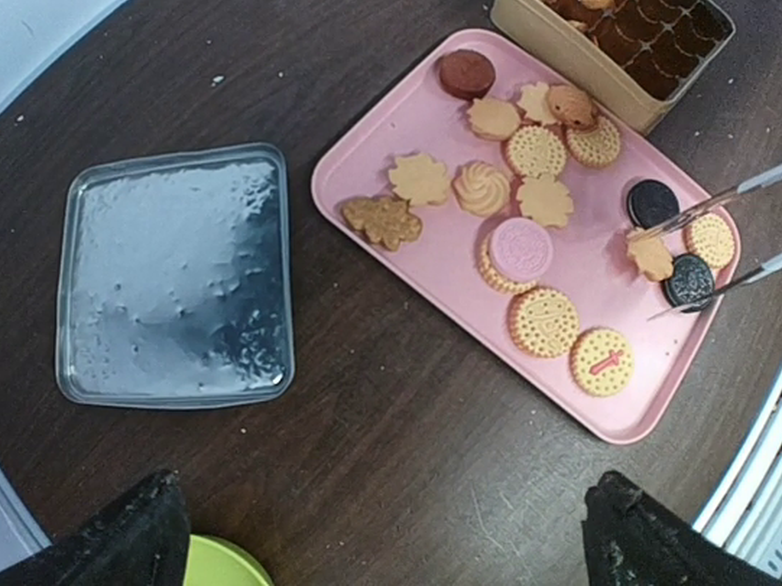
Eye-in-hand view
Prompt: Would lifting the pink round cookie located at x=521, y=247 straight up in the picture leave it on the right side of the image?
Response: yes

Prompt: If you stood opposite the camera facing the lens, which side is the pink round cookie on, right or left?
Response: left

